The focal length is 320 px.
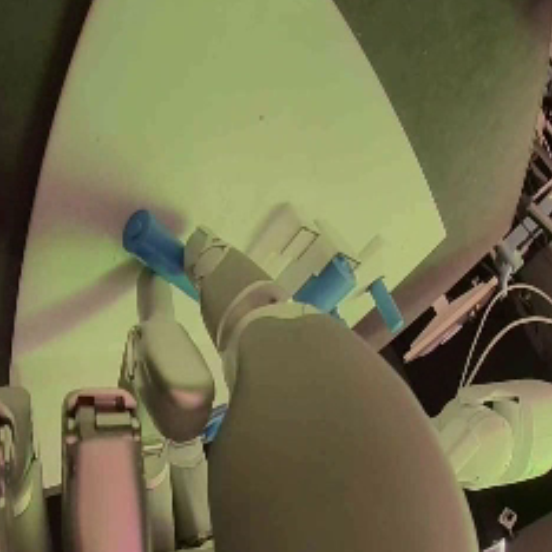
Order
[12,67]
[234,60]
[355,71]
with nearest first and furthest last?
[12,67] < [234,60] < [355,71]

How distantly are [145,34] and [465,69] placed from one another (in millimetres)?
183

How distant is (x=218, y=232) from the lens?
145mm

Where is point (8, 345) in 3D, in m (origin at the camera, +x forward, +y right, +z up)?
(0.109, -0.121, -0.020)

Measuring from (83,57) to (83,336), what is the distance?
0.352 feet

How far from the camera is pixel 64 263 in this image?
0.102 meters

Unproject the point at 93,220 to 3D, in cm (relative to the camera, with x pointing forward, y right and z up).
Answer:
(10.0, -6.3, 1.8)

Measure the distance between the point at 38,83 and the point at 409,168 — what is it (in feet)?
0.675

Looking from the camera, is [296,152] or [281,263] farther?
[281,263]

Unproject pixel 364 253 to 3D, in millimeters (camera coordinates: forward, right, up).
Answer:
(252, 70, 16)

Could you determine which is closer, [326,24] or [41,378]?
[326,24]

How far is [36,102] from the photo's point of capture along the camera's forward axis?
2.70 inches

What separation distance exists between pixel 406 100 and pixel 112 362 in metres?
0.200

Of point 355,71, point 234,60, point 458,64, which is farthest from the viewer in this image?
point 458,64

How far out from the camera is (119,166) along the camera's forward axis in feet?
0.309

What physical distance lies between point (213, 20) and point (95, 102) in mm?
38

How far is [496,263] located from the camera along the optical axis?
4.381ft

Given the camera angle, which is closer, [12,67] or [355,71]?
[12,67]

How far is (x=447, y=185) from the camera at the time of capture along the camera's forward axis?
0.268 m

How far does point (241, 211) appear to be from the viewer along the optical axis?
145mm

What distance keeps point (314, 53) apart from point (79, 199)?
92 millimetres

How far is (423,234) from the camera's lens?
31.2 centimetres

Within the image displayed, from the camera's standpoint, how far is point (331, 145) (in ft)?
0.488
